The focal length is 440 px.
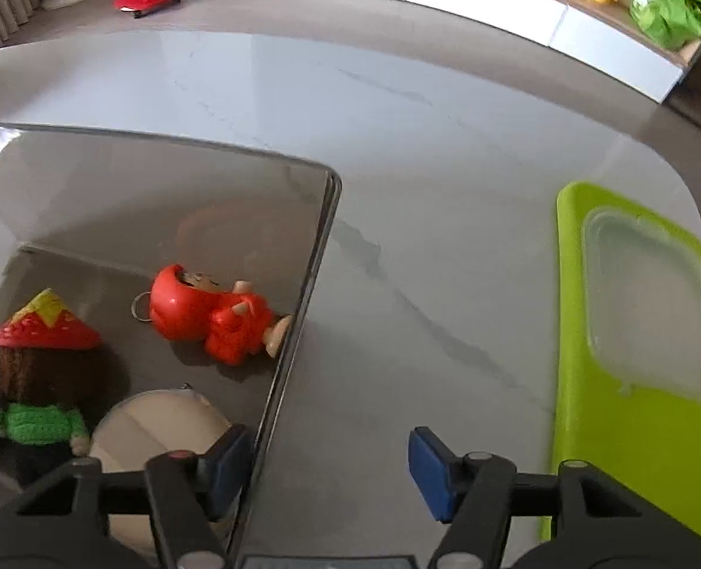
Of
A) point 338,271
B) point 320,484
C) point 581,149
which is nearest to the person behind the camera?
point 320,484

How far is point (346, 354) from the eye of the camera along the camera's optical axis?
33.0 cm

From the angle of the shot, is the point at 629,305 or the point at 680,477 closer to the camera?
the point at 680,477

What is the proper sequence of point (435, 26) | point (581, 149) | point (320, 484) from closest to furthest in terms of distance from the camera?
point (320, 484) → point (581, 149) → point (435, 26)

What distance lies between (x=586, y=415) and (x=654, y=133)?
5.855ft

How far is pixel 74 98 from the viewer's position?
45.3 cm

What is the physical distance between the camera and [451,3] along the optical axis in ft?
5.12

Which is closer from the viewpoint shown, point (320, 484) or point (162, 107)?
point (320, 484)

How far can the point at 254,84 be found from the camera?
0.48 metres

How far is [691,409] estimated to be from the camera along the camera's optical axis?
1.089 feet

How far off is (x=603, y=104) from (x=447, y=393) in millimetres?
1717

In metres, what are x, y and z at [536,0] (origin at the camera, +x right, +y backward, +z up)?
(0.777, -1.434, 1.216)

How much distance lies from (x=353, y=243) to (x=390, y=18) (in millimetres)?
1520

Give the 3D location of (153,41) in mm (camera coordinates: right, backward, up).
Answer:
(-276, -519, 362)

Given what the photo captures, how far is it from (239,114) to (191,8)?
1.40 metres

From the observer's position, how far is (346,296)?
353 millimetres

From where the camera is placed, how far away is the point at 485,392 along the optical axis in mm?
331

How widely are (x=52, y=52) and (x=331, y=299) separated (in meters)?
0.62

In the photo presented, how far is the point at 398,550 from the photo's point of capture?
0.857ft

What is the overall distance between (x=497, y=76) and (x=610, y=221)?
121.0 cm

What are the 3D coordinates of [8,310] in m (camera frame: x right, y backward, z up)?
(-0.286, -0.286, -0.012)

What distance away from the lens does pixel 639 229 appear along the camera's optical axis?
44.3 cm

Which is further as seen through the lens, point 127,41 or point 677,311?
point 127,41
